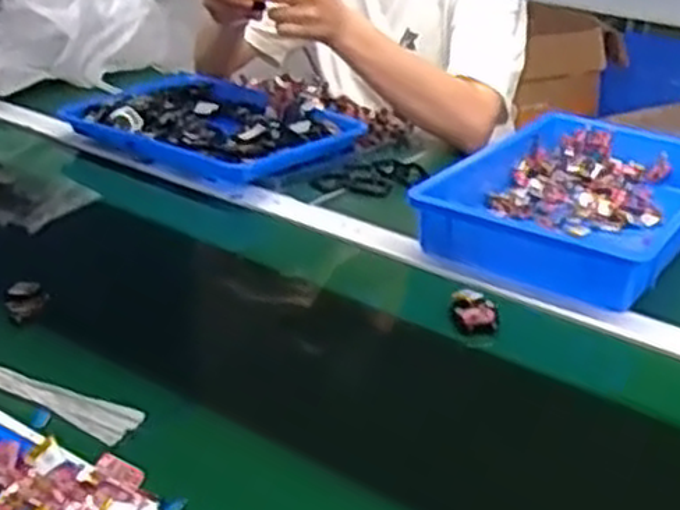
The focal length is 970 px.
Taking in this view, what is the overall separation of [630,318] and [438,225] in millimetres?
201

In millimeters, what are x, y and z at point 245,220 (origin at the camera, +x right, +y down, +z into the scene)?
(-109, -40, 1129)

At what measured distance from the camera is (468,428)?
81.2cm

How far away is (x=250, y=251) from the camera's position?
1174mm

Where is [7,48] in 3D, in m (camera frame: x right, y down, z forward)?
(-0.432, -0.269, 1.276)

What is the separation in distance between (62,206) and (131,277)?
1.921ft

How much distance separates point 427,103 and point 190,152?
290 mm

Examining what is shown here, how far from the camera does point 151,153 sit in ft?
3.663

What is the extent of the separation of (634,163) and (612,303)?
0.315 metres

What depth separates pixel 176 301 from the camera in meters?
0.939

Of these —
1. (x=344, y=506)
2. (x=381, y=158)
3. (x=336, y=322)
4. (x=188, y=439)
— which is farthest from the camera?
(x=336, y=322)

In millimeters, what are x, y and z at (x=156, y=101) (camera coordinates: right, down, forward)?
(-228, -192, 1213)

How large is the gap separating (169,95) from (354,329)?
41.2cm

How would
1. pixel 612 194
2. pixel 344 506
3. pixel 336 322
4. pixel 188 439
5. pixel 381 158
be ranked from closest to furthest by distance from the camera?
pixel 188 439 → pixel 344 506 → pixel 612 194 → pixel 381 158 → pixel 336 322

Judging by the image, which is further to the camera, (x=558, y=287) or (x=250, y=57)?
(x=250, y=57)

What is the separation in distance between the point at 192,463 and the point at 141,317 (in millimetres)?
282

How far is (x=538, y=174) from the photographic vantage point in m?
1.098

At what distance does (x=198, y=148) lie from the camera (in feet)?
3.667

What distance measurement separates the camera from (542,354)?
821 millimetres

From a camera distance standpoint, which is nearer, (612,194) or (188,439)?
(188,439)

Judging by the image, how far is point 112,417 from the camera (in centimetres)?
71.5

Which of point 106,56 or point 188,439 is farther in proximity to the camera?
point 106,56

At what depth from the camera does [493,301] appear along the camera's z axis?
83.6 centimetres
